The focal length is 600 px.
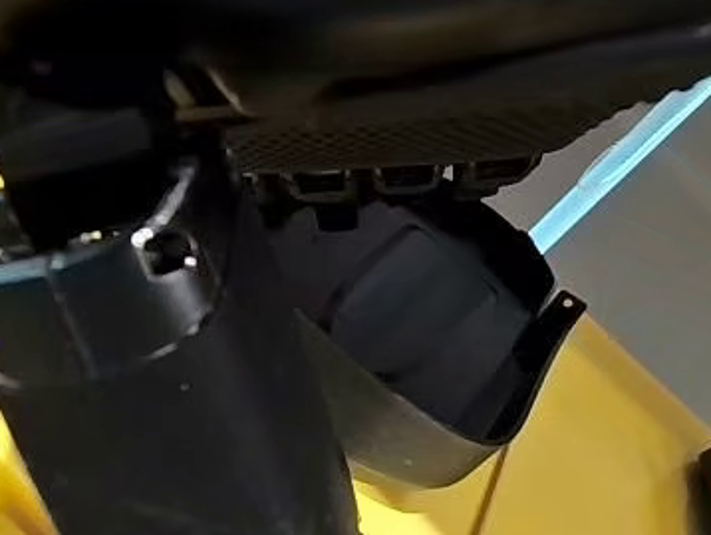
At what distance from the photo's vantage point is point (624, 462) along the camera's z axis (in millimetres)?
362

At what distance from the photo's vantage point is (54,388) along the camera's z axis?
0.172 feet

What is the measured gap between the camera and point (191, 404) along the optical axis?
0.176ft

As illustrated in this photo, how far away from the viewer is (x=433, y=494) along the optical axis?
0.241 metres

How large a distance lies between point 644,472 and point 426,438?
24.3 cm

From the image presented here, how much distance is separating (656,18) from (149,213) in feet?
0.147

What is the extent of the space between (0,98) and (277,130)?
0.082ft

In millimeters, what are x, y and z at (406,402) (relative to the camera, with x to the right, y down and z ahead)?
(16, 43, 186)

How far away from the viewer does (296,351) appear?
65 millimetres

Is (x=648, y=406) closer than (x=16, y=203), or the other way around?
(x=16, y=203)

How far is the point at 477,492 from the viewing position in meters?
0.257

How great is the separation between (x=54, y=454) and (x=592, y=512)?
0.309 metres

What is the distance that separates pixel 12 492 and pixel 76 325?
12.8 centimetres

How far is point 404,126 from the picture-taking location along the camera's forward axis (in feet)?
0.212

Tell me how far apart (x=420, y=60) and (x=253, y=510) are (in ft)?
0.147

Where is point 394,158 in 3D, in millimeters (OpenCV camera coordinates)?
(5, -13, 74)

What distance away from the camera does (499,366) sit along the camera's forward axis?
27.9 centimetres

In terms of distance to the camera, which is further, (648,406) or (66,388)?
(648,406)

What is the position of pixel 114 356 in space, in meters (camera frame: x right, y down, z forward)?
(-0.021, 0.008, 0.052)

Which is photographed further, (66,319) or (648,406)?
(648,406)

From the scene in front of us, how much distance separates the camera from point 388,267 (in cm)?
28.0
